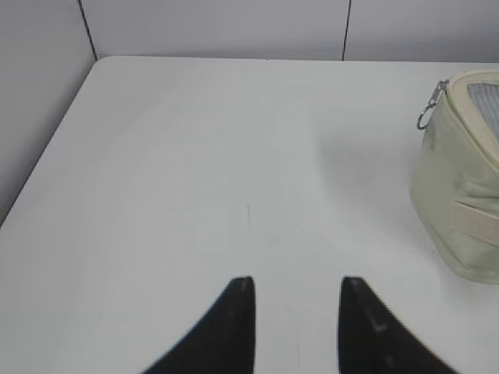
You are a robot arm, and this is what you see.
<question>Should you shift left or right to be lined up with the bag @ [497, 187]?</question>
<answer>right</answer>
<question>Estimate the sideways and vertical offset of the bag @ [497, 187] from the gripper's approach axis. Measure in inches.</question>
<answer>right 5.1, then down 1.2</answer>
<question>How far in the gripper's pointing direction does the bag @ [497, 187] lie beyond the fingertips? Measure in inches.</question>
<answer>6.9</answer>
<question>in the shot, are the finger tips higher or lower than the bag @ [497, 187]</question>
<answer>lower</answer>
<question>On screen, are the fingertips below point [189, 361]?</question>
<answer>no</answer>
